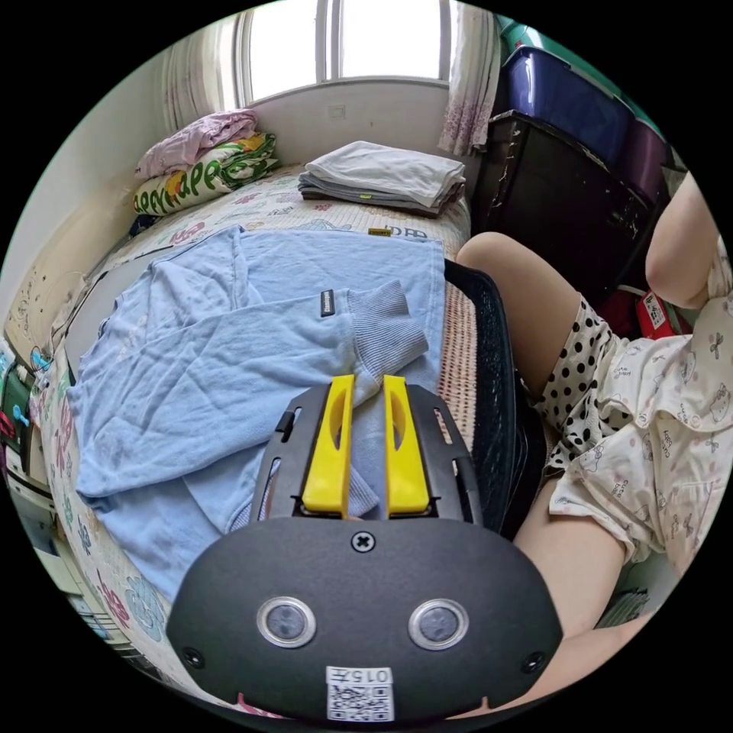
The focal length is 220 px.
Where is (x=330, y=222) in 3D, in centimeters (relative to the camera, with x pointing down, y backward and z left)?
(-51.0, -61.7, 12.7)

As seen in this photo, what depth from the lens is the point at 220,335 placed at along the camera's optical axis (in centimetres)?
33.5

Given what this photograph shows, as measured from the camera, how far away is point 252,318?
352mm

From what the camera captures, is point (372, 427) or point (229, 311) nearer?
point (372, 427)

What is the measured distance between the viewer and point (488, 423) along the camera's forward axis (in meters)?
0.304

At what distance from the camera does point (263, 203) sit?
0.804 m

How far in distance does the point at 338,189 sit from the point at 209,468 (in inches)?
39.71

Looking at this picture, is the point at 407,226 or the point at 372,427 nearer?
the point at 372,427

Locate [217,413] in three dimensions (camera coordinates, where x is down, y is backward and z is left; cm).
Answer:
(5.9, -27.0, 22.3)

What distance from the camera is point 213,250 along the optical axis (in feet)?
1.586

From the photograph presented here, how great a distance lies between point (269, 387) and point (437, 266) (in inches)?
16.69

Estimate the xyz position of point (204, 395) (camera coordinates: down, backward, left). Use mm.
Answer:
(34, -284, 262)

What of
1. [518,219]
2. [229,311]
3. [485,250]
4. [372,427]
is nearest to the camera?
[372,427]

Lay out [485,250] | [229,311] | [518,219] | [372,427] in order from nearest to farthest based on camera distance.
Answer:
1. [372,427]
2. [229,311]
3. [485,250]
4. [518,219]

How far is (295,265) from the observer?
1.463ft

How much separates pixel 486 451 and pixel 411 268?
38.8 centimetres

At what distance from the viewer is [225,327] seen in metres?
0.344

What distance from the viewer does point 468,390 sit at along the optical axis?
0.337m

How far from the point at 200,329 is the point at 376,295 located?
345mm

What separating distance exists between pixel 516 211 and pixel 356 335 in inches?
45.79

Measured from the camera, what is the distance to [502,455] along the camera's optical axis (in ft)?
0.893

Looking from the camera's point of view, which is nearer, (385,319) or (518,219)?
(385,319)

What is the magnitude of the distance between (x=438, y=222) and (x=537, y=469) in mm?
892
